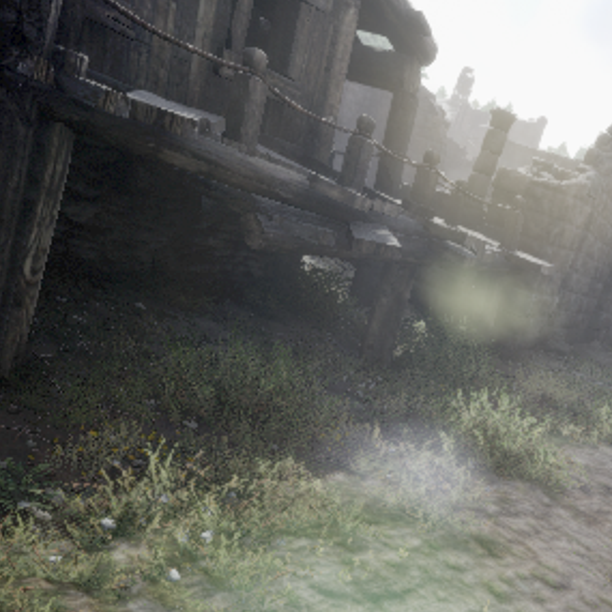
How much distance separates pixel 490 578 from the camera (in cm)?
390

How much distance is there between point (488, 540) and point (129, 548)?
88.7 inches

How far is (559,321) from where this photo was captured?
1416 centimetres

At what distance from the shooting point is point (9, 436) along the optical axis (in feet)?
15.1

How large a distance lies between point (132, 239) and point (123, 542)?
5.34 metres

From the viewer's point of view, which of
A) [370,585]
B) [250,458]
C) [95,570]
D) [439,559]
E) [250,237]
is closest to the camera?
[95,570]

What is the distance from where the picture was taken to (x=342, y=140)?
37551mm

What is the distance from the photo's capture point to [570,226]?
1181 centimetres

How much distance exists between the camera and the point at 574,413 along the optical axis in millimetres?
8464

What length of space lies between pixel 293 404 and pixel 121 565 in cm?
265

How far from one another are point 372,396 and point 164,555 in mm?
4326

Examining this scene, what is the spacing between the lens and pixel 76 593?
311cm

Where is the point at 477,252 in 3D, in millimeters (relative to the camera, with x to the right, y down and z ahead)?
(2211, -671, 8573)

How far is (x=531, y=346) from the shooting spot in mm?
12540

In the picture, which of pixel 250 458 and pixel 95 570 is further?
pixel 250 458

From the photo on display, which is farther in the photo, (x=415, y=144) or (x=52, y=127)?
(x=415, y=144)

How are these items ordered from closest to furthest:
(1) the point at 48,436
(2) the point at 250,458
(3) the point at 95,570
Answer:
(3) the point at 95,570, (1) the point at 48,436, (2) the point at 250,458

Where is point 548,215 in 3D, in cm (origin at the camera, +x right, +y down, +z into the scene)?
(419, -155, 1141)

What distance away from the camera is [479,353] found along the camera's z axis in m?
9.34

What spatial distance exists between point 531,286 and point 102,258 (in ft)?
22.5

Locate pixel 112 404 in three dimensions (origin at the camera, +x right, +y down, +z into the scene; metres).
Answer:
(-1.34, 0.75, 5.39)

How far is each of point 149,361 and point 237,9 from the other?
14.5 ft

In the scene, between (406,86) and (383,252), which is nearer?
(383,252)
